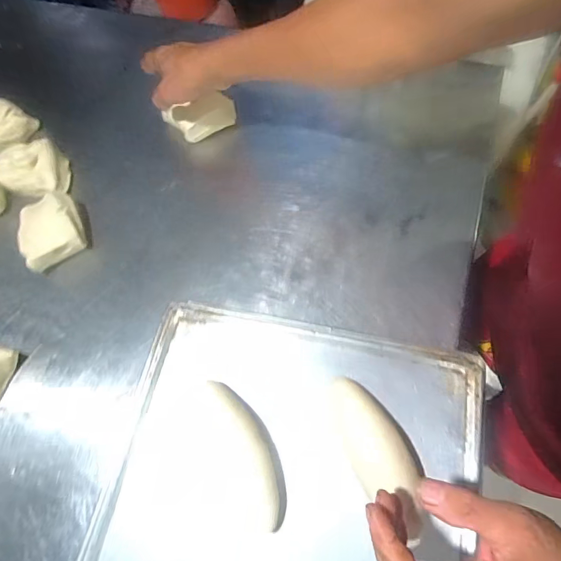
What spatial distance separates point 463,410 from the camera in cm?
38.0

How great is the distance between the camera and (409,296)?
447 millimetres

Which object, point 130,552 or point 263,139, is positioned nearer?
point 130,552

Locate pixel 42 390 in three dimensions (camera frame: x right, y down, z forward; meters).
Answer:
(-0.271, 0.125, 0.451)

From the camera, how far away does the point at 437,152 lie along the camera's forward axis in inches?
20.97

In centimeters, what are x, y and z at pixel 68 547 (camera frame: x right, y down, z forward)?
(-20.0, 25.2, 37.3)

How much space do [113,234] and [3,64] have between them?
1.580ft

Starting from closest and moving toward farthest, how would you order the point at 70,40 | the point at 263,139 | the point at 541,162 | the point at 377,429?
the point at 541,162 < the point at 377,429 < the point at 263,139 < the point at 70,40

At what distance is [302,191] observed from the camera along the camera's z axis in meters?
0.520

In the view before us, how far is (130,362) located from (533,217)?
1.357 feet

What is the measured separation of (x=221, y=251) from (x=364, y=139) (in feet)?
0.833

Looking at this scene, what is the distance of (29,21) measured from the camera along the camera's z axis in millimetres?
751

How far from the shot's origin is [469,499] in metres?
0.238

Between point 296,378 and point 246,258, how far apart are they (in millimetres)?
161

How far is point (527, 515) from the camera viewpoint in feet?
0.774

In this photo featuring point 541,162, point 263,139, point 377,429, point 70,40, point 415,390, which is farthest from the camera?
point 70,40

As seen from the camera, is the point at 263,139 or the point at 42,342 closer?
the point at 42,342

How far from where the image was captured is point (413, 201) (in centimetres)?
49.4

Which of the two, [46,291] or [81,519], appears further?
[46,291]

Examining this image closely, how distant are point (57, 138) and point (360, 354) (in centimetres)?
56.6

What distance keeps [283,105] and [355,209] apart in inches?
8.29

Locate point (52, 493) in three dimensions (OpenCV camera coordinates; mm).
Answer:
(-230, 215, 400)

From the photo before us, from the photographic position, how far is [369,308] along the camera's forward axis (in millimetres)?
444
